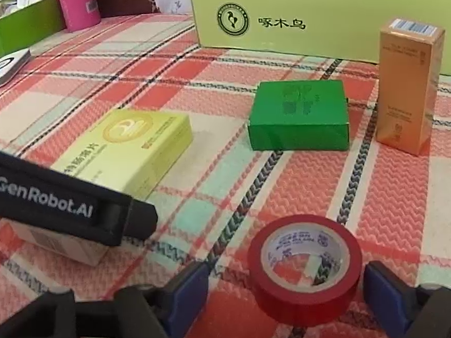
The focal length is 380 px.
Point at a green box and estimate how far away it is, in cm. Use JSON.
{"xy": [298, 116], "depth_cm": 22.7}
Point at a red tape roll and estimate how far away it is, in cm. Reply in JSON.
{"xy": [304, 268], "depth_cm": 15.2}
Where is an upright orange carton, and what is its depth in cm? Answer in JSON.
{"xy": [409, 85], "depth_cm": 19.7}
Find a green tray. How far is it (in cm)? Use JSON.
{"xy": [4, 28], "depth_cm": 44.7}
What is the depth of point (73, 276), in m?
0.163
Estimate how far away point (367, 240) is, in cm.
17.8
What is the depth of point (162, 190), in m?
0.211
